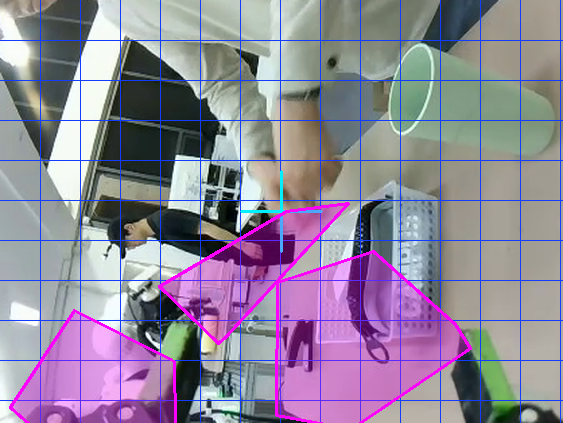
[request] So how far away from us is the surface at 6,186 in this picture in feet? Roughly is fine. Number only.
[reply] 12
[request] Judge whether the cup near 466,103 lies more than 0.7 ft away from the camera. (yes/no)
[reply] yes
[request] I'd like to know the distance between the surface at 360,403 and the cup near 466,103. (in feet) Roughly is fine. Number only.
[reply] 2
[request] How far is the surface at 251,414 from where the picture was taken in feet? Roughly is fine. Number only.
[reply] 7
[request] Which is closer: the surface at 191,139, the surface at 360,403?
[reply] surface at 360,403
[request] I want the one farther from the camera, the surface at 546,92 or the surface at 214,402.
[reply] surface at 214,402
